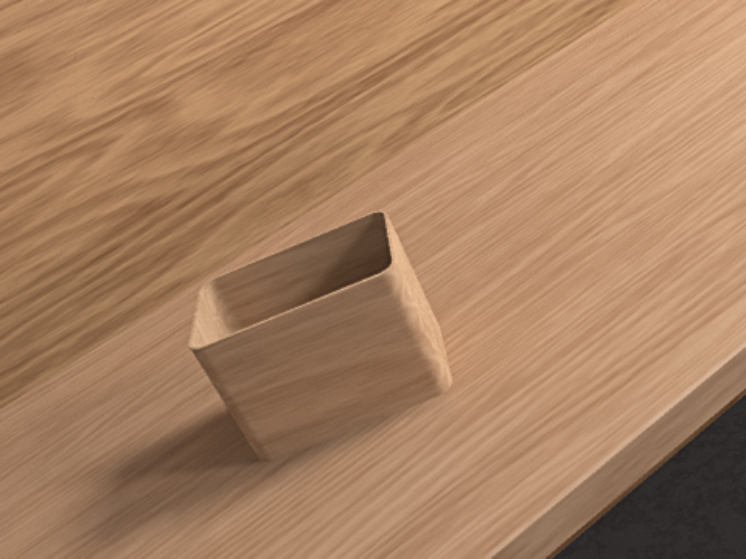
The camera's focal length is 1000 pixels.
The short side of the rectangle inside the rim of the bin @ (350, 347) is 0.090 m.
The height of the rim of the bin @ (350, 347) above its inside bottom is 0.098 m.
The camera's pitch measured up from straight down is 63 degrees.
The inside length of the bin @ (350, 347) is 0.139 m.
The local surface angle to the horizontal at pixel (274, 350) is 90 degrees.
